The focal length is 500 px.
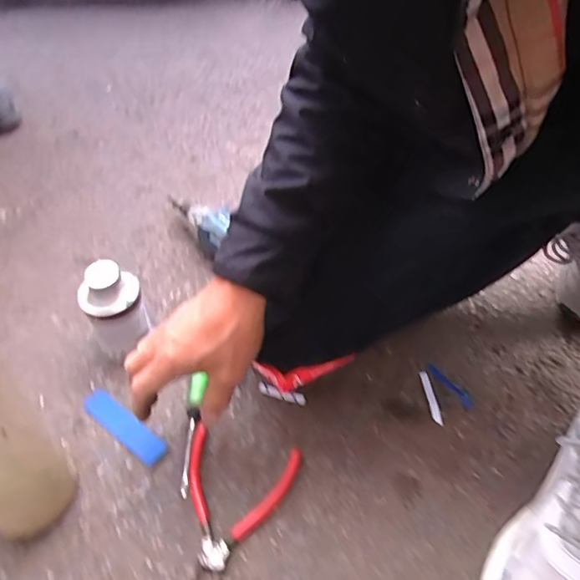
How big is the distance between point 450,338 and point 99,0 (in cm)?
162.3

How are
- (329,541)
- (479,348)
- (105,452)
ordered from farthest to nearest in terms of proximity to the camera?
(479,348) → (105,452) → (329,541)

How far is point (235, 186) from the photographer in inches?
34.66

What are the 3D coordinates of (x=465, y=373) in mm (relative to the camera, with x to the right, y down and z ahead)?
(205, 97, 579)

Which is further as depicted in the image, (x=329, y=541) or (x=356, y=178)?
(x=329, y=541)

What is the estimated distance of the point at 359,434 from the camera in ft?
1.724

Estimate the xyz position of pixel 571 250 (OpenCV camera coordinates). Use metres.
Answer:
(0.343, -0.048, 0.608)

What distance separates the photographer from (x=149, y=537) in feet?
1.507

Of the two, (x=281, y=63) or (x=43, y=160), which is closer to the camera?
(x=43, y=160)

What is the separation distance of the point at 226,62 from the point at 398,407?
1054mm

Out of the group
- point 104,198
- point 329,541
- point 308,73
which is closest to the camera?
point 308,73

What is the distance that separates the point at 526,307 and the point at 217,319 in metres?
0.435

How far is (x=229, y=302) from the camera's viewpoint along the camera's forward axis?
0.412 m

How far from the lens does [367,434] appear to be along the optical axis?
20.74 inches

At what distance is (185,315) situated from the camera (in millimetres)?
437

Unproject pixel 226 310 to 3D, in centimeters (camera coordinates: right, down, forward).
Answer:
(-5.3, 1.7, 41.2)

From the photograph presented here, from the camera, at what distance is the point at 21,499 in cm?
41.8

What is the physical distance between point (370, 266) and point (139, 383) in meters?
0.227

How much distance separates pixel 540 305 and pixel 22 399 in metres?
0.640

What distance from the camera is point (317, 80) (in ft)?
1.244

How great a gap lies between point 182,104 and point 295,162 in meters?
0.802

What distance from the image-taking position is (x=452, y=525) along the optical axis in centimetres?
46.1

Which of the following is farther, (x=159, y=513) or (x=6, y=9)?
(x=6, y=9)
